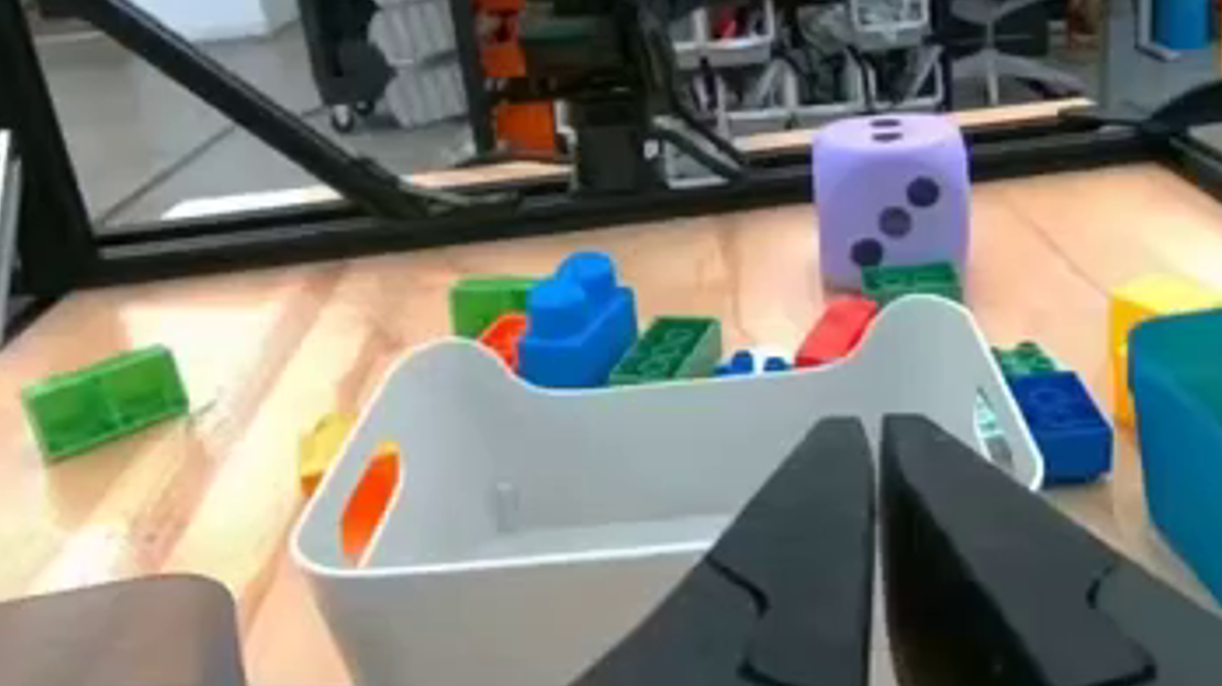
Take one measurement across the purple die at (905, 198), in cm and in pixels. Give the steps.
Physical span ≈ 7.7 cm
Edge pixels: (816, 207), (966, 193)
Span in the image = √((966 − 816)² + (207 − 193)²) = 151 px
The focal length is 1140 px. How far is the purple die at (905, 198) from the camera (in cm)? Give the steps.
Depth = focal length × physical span ÷ span in the image = 1140 × 7.7 ÷ 151 = 58.1 cm
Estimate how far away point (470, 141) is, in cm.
283.8
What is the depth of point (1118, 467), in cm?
42.9
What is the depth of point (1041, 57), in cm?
444.1
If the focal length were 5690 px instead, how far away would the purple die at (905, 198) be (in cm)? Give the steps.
Depth = focal length × physical span ÷ span in the image = 5690 × 7.7 ÷ 151 = 290.2 cm
